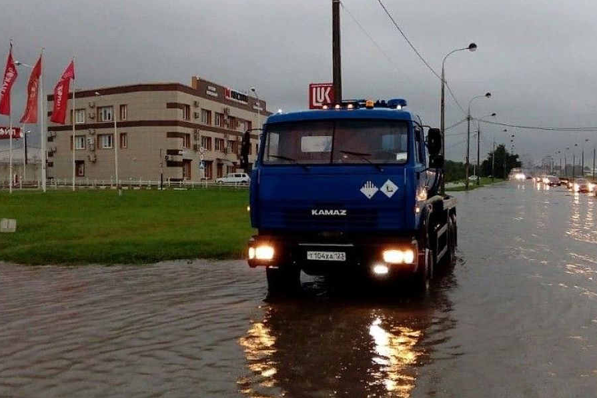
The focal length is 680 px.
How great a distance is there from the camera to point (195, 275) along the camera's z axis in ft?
39.6

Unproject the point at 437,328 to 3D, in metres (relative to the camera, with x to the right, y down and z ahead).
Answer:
(1.59, 1.49, 7.76)

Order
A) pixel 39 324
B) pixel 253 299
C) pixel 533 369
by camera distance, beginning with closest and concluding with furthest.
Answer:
pixel 533 369, pixel 39 324, pixel 253 299

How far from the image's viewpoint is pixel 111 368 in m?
6.26

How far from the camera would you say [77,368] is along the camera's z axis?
6.28 metres

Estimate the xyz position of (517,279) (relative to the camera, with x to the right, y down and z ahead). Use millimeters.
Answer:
(3684, 1348, 11324)

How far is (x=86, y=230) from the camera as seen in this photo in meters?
20.1

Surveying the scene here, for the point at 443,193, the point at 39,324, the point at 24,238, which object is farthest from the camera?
the point at 24,238

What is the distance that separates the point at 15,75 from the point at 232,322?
121 ft

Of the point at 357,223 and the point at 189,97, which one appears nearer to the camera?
the point at 357,223

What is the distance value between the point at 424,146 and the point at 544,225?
14.6 meters

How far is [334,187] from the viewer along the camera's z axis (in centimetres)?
903

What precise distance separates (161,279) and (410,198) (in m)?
4.96

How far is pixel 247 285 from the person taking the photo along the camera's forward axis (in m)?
10.9

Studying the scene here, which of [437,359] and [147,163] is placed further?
[147,163]

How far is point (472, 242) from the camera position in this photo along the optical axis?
17646 millimetres

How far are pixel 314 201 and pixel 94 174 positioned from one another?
238 feet

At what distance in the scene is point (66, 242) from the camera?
16915mm

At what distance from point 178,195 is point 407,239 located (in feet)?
121

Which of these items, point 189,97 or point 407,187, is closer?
point 407,187

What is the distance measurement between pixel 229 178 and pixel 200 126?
31.6ft

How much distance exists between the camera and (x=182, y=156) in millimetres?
73620

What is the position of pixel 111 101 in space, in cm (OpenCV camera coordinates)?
(-2077, -1088, 7688)
